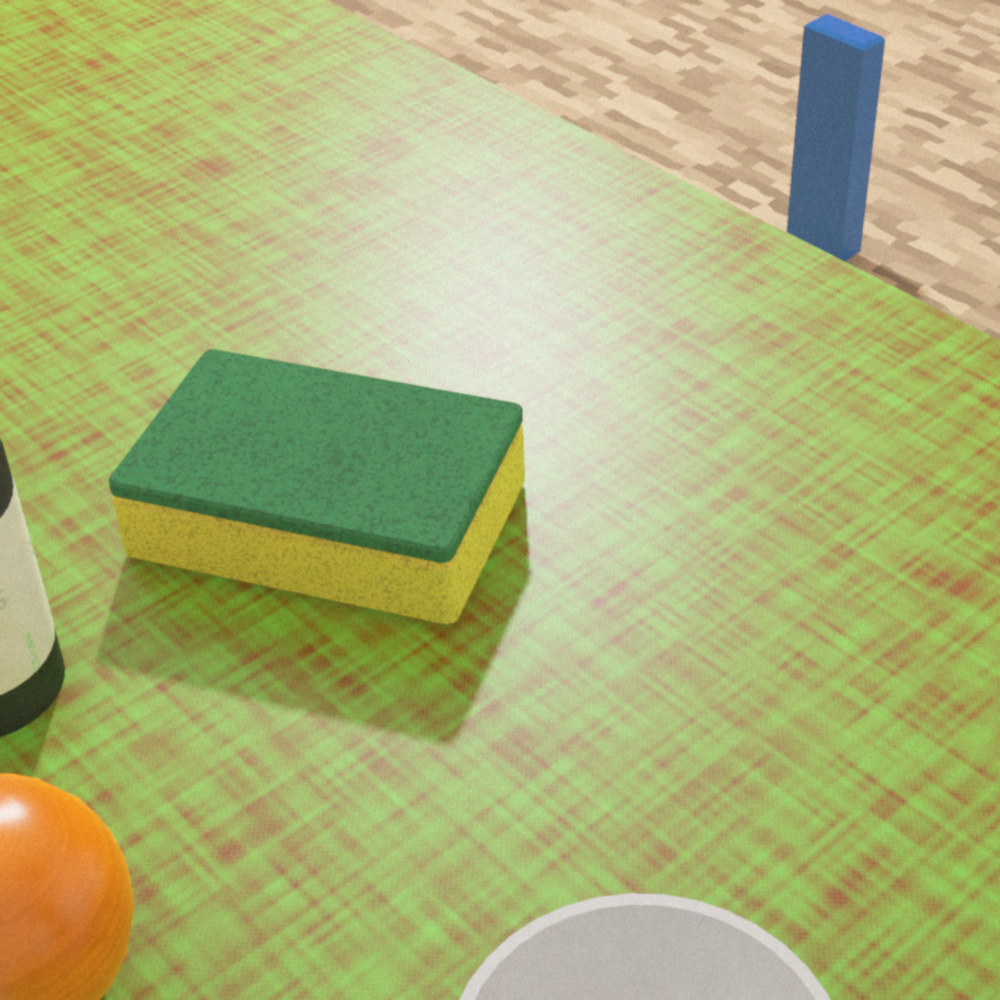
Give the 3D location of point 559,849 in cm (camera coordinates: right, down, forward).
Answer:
(1.5, 8.6, 43.7)

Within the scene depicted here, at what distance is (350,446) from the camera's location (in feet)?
1.67

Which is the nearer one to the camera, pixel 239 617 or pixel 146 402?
pixel 239 617

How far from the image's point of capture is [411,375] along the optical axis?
0.58 m

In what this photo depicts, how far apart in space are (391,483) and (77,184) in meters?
0.26

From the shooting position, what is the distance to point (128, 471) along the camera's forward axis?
0.51m

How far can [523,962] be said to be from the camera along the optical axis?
395 millimetres

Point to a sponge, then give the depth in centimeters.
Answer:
[323,483], 49.8 centimeters

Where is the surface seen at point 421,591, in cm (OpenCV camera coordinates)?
(-2.2, 2.5, 48.9)

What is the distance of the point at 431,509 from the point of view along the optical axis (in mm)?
488

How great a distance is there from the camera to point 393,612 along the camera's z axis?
0.50 metres

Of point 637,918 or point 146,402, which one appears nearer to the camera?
point 637,918

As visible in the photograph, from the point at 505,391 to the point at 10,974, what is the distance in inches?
10.61

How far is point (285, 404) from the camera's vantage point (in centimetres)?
52.6

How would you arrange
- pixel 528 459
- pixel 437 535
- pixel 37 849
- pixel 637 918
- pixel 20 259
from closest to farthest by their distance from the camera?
pixel 37 849 → pixel 637 918 → pixel 437 535 → pixel 528 459 → pixel 20 259

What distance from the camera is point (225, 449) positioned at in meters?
0.51

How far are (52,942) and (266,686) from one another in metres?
0.12
